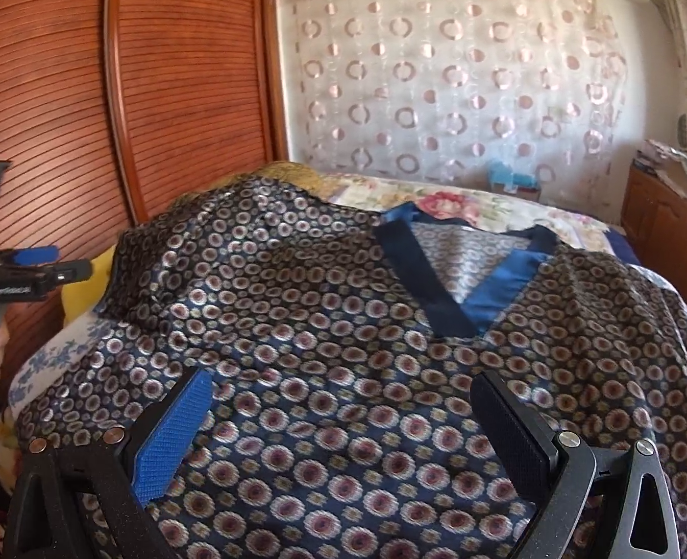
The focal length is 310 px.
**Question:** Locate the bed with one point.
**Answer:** 605,227

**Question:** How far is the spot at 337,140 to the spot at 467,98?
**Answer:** Around 37.1 in.

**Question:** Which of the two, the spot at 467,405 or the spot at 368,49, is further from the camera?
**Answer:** The spot at 368,49 is further away.

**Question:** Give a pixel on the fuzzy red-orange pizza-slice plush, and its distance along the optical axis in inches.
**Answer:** There isn't a fuzzy red-orange pizza-slice plush in this view.

